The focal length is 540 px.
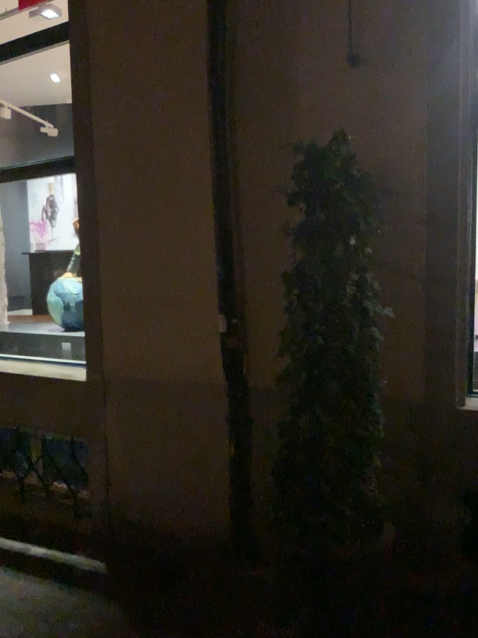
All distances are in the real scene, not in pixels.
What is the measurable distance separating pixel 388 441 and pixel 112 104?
7.86 ft

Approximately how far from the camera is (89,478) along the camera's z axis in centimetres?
344

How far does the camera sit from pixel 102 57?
3094 mm

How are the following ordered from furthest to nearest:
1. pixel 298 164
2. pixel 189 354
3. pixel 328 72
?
pixel 189 354, pixel 328 72, pixel 298 164

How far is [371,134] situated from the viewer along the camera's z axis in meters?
2.55

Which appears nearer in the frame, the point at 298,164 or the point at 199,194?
the point at 298,164

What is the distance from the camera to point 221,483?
10.0 feet

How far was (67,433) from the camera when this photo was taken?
11.6 ft

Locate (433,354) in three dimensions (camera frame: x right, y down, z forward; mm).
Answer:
(937, 201, 2570)

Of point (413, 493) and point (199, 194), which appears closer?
point (413, 493)

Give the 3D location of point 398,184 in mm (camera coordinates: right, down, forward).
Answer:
(755, -600, 2521)

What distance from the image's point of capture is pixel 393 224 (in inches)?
100

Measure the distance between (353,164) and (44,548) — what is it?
2921 mm

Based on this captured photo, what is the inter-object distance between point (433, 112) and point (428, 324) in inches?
38.3

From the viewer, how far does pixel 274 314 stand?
9.22 feet

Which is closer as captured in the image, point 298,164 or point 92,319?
point 298,164

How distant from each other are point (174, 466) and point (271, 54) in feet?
7.60

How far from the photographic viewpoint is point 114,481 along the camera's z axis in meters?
3.35

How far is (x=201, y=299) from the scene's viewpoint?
2.99 meters

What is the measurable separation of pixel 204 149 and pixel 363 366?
4.84 ft

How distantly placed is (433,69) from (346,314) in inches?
47.4

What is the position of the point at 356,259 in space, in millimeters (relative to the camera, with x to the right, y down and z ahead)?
(488, -218, 2213)

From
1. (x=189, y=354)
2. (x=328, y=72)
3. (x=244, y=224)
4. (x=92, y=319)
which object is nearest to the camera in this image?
(x=328, y=72)
